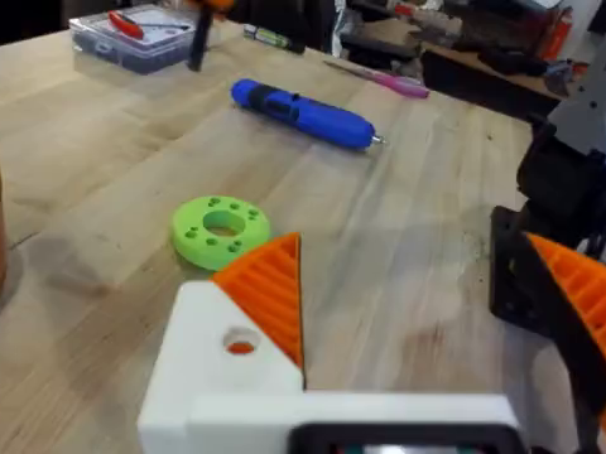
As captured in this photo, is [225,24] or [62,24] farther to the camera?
[62,24]

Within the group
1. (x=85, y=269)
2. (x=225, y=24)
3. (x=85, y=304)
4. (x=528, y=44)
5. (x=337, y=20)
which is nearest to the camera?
(x=85, y=304)

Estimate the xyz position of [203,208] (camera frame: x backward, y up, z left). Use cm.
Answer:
(-41.9, 1.7, 9.0)

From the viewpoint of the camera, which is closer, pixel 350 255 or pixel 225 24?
pixel 350 255

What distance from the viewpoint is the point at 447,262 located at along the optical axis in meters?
0.47

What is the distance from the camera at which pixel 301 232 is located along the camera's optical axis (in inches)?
17.96

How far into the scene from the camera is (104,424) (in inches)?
10.54

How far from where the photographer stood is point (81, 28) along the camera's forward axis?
2.172 ft

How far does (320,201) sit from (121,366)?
0.907 feet

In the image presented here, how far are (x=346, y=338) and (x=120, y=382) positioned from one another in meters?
0.17

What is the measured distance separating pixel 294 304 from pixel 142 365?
17.5 centimetres

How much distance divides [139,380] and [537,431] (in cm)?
28.2

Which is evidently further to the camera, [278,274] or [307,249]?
[307,249]

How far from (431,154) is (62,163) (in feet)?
1.57

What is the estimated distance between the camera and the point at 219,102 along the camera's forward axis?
0.65 metres

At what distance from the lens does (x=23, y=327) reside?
30.6 cm

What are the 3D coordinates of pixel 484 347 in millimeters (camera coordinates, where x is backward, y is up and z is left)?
(-388, -102, -153)

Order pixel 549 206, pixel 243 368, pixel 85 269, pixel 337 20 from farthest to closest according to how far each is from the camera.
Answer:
pixel 337 20
pixel 549 206
pixel 85 269
pixel 243 368

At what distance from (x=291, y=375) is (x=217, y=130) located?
0.48 meters

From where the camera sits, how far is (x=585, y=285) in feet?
0.44

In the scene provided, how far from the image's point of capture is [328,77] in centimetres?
83.6

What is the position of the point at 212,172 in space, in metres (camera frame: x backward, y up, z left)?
(-0.505, 0.060, 0.099)

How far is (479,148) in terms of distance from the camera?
0.73m
